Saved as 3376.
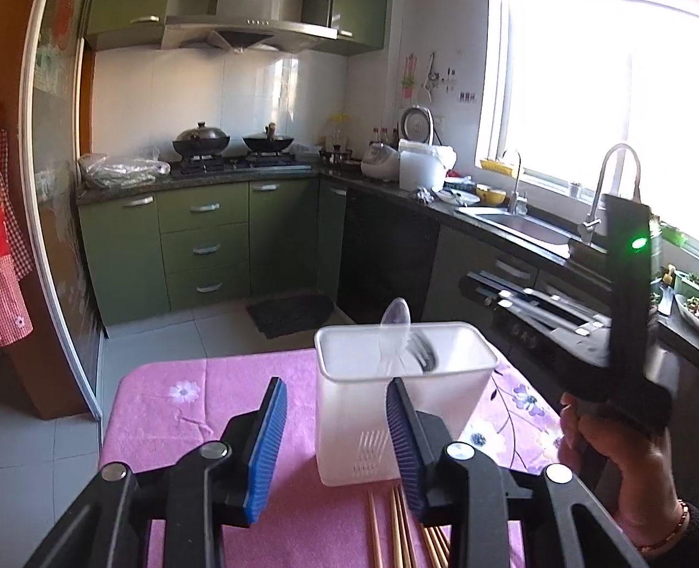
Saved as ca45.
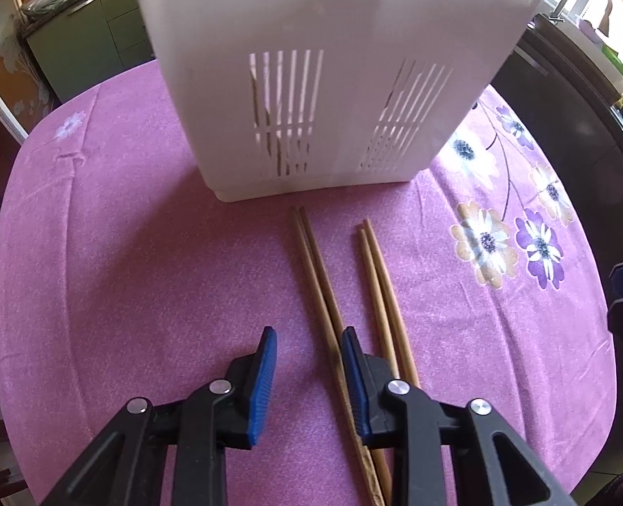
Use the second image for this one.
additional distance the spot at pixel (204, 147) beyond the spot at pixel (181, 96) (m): 0.03
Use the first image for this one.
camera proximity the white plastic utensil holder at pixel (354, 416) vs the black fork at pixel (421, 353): white plastic utensil holder
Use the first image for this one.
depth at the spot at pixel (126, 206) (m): 1.29
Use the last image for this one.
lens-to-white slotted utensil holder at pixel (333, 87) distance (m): 0.09
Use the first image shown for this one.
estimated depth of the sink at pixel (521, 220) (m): 1.25
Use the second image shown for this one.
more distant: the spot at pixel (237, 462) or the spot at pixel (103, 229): spot at pixel (103, 229)
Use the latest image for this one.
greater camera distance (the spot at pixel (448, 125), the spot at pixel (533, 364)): spot at pixel (533, 364)
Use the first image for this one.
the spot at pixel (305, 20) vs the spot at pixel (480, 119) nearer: spot at pixel (480, 119)
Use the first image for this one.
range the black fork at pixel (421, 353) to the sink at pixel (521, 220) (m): 1.20
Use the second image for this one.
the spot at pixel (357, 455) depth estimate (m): 0.11
